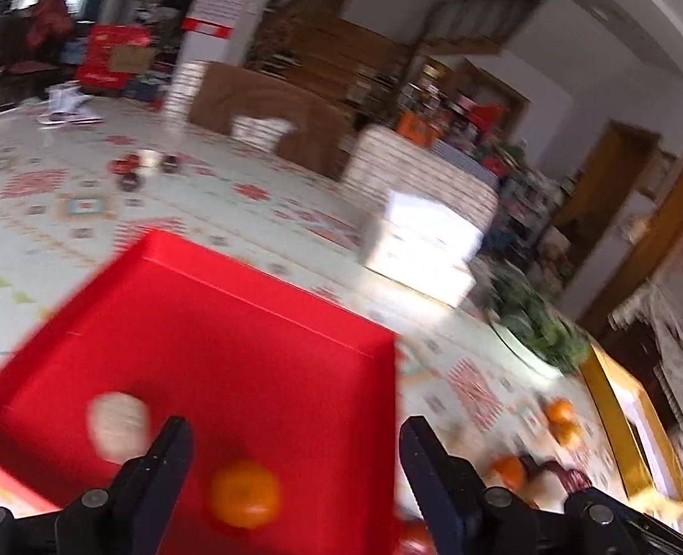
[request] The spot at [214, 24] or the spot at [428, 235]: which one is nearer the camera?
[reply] the spot at [428, 235]
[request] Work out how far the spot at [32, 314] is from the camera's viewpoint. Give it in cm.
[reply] about 20 cm
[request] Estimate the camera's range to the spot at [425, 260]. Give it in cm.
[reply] about 46 cm
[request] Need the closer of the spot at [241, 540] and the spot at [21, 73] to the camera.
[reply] the spot at [241, 540]
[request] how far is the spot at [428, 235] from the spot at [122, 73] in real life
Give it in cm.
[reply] about 255 cm
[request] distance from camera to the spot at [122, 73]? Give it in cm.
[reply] about 197 cm
